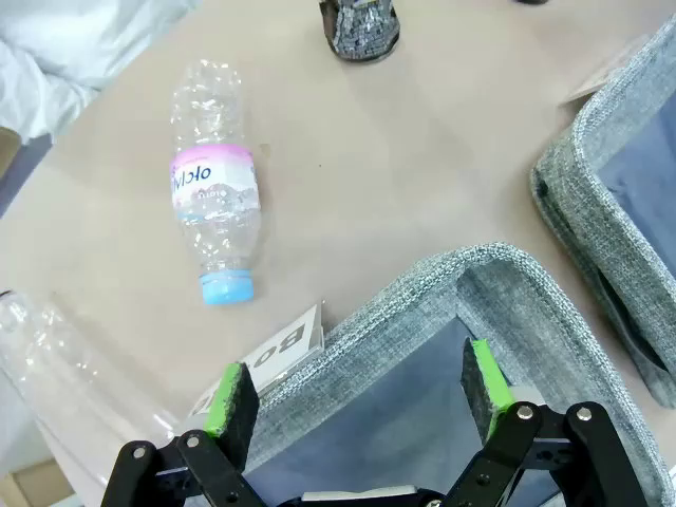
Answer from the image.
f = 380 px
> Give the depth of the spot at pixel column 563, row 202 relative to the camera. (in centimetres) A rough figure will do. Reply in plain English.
The range from the camera to the spot at pixel column 563, row 202 is 19 cm.
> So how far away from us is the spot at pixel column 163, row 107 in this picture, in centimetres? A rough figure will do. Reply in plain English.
Along the camera's viewing axis, the spot at pixel column 163, row 107 is 29 cm out.
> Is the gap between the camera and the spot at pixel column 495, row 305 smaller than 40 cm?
yes
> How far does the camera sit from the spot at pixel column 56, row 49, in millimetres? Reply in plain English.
The depth of the spot at pixel column 56, row 49 is 313 mm.
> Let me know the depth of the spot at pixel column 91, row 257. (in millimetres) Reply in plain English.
The spot at pixel column 91, row 257 lies at roughly 287 mm from the camera.
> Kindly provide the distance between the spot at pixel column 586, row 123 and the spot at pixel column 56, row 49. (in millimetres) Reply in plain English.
The direct distance between the spot at pixel column 586, row 123 and the spot at pixel column 56, row 49 works out to 518 mm.
